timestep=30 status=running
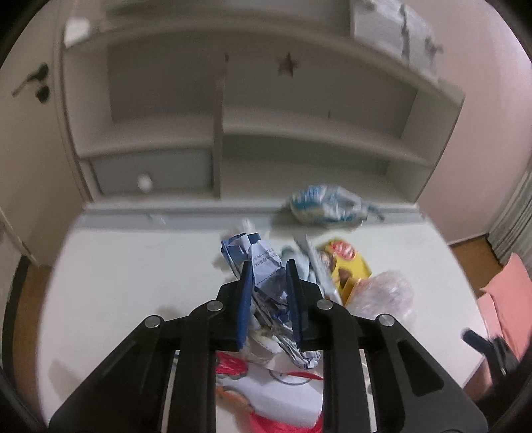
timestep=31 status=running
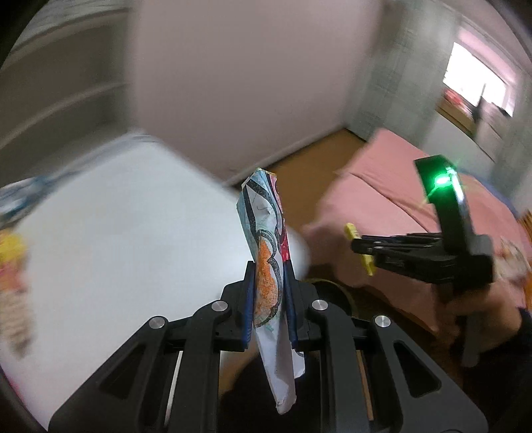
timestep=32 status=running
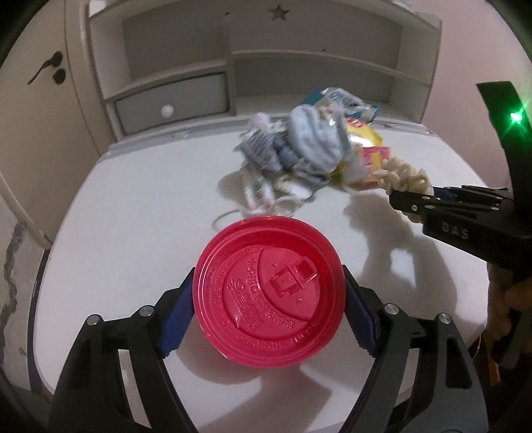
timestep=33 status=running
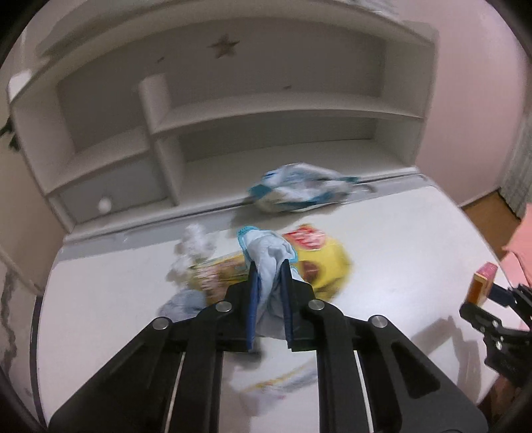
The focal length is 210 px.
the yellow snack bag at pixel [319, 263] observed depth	176 mm.
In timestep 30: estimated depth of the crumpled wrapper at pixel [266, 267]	141 mm.
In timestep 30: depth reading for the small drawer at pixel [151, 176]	298 mm.
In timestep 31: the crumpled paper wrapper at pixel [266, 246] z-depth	109 mm.
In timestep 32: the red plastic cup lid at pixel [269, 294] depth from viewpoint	101 mm.
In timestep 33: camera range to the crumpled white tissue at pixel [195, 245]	215 mm.
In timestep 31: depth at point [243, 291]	89 mm.
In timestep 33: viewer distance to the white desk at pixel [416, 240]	234 mm.
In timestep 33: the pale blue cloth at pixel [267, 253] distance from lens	120 mm.
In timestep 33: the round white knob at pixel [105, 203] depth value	257 mm.
